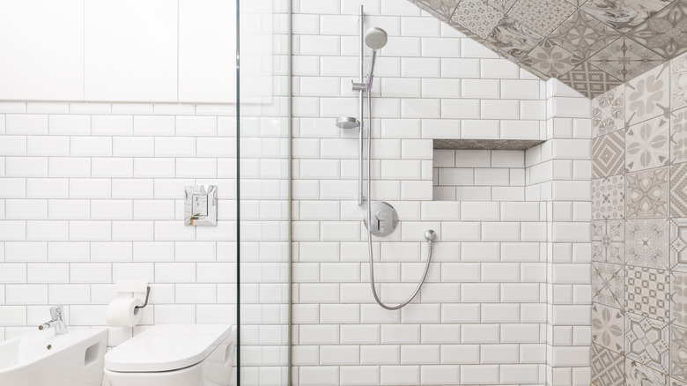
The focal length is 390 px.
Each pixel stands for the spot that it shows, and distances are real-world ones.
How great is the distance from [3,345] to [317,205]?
1.40 metres

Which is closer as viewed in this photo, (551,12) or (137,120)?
(551,12)

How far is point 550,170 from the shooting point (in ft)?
5.55

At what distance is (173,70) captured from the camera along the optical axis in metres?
1.86

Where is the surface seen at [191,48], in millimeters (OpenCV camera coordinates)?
(-727, -689, 1867)

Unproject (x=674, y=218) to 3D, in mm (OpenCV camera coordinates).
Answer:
(1074, 82, 1268)

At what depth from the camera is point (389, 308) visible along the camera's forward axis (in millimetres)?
1653

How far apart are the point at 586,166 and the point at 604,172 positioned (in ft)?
0.31

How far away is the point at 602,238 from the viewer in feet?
5.28

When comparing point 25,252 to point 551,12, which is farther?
point 25,252

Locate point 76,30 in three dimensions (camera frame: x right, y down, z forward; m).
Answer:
(-1.27, -0.77, 1.85)

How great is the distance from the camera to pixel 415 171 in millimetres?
1727

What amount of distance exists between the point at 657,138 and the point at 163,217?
203 centimetres

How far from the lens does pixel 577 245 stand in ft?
5.54

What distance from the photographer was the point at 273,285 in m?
1.20

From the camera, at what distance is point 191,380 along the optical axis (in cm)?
139

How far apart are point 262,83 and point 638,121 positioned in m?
1.34

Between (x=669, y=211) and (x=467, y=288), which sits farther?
(x=467, y=288)

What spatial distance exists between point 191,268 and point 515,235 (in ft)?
4.92

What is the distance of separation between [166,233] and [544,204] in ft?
5.73

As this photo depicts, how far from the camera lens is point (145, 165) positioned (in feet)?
6.11
